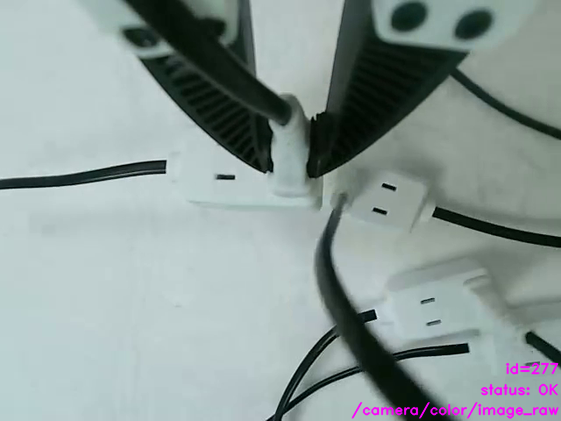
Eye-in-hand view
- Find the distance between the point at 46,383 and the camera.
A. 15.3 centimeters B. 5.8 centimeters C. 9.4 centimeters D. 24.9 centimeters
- D.
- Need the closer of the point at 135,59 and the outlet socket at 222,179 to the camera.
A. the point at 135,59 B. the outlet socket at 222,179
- B.
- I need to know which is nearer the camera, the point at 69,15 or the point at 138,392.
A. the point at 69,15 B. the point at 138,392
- A.
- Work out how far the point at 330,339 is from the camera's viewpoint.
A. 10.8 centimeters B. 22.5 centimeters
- B.
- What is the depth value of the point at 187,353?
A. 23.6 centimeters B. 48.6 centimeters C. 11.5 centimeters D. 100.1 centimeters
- A.
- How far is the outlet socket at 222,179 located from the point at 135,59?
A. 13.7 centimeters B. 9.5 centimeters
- B.
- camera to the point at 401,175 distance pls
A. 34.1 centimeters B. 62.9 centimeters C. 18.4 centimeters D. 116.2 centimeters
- C.
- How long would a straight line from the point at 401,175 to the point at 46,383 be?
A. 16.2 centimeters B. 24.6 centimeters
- B.
